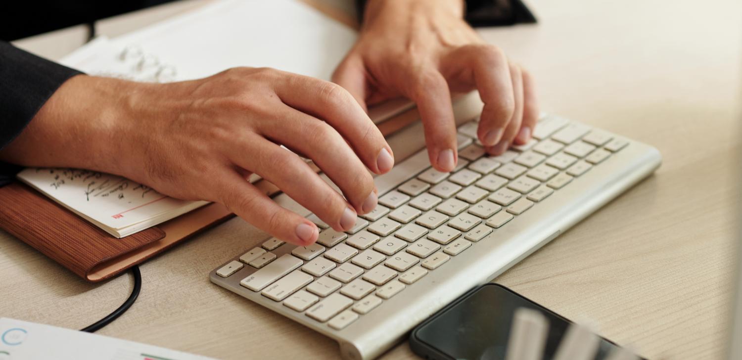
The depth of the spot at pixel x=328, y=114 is 713 mm.
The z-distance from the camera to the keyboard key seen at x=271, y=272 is 669 mm.
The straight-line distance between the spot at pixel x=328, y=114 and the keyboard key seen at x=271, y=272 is 120 mm.
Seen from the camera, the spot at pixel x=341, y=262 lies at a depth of 673 mm.
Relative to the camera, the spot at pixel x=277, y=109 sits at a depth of 714 mm.
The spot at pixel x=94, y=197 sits 737 mm from the camera.
